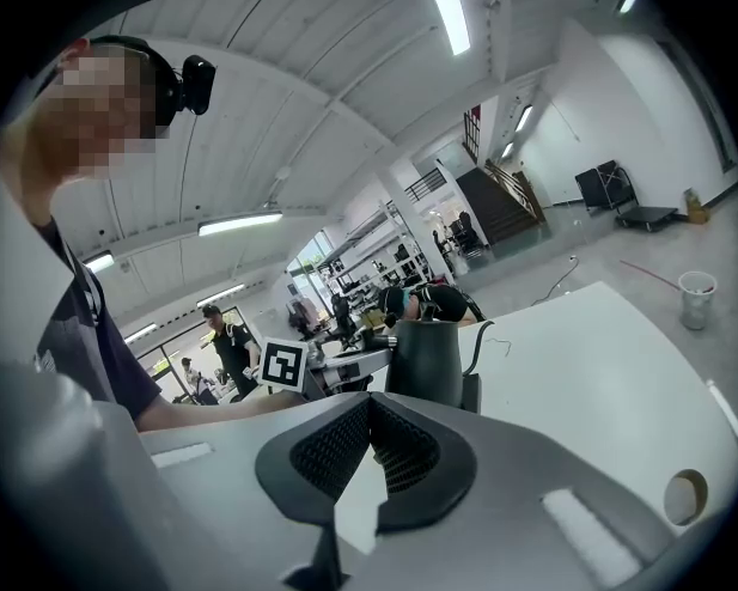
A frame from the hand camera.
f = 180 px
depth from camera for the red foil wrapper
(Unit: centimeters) not in view
